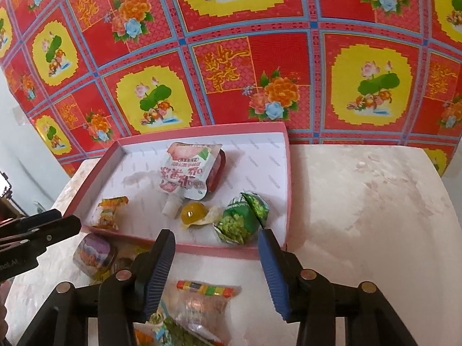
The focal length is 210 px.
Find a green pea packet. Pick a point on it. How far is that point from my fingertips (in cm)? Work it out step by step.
Where the fingertips would meet: pixel (219, 237), depth ≈ 12.9 cm
Green pea packet: pixel (244, 216), depth ≈ 17.0 cm
Forward = object depth - fingertip depth = 17.0 - 12.9 = 4.1 cm
Right of the fingertips ≈ 2.1 cm
Down from the fingertips ≈ -0.6 cm
Distance = sqrt(forward^2 + right^2 + down^2) = sqrt(4.1^2 + 2.1^2 + (-0.6)^2) = 4.6 cm
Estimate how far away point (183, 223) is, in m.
0.223
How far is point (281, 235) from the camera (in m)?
0.185
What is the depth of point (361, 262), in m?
0.144
